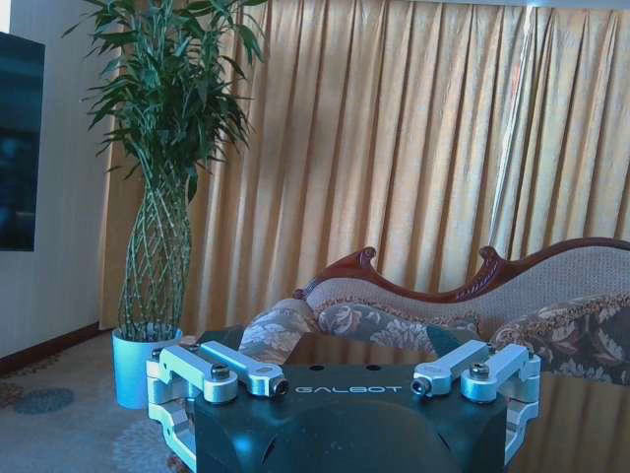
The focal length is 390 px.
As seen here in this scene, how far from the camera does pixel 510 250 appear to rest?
7.592 ft

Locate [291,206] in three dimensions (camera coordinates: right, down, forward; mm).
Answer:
(-158, -227, 2504)

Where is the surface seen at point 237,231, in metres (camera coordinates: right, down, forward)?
(-0.513, -0.070, 2.530)

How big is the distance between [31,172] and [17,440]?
1.143m

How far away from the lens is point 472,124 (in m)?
2.292

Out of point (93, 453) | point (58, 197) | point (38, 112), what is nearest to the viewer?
point (93, 453)

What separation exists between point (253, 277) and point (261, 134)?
92.7 cm

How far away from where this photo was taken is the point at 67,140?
2.247 m

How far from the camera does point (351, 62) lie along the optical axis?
2.380 m

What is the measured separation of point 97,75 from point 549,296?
2.717m

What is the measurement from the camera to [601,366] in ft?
4.829

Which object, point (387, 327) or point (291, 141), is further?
point (291, 141)

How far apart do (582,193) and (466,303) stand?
1.116 meters

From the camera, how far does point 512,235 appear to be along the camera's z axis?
2309 mm

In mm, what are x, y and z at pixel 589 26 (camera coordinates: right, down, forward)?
(1563, -1236, 2207)

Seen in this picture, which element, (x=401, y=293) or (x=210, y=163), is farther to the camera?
(x=210, y=163)

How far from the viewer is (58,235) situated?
2.275 meters

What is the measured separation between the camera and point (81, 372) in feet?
7.001

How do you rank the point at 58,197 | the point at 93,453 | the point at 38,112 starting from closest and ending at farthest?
1. the point at 93,453
2. the point at 38,112
3. the point at 58,197

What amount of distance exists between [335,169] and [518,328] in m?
1.385

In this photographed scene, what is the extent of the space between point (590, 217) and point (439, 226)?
870mm

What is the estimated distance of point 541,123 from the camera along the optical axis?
2.261 metres
